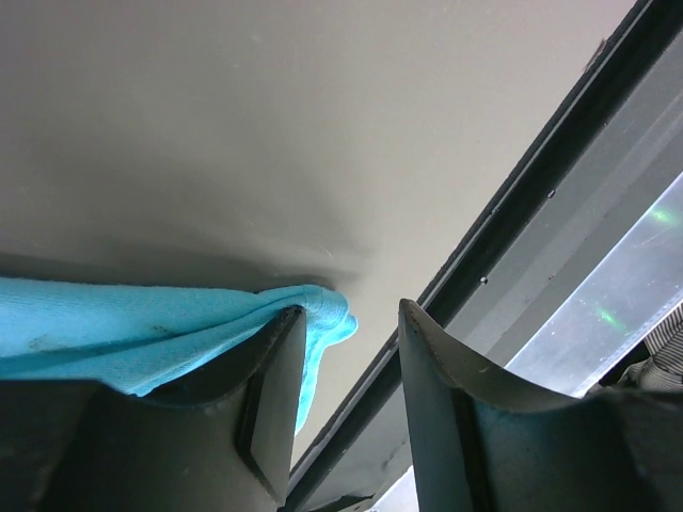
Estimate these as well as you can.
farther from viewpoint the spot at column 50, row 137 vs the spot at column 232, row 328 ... The spot at column 232, row 328.
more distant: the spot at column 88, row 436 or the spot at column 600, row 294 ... The spot at column 600, row 294.
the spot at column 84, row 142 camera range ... 0.084 metres.
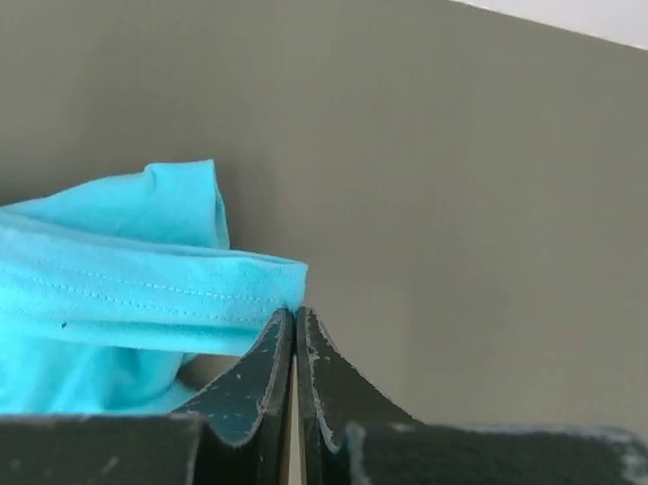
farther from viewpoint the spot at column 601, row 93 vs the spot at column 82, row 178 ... The spot at column 601, row 93.
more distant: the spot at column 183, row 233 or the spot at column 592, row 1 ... The spot at column 592, row 1.
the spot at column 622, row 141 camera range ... 0.275 metres.
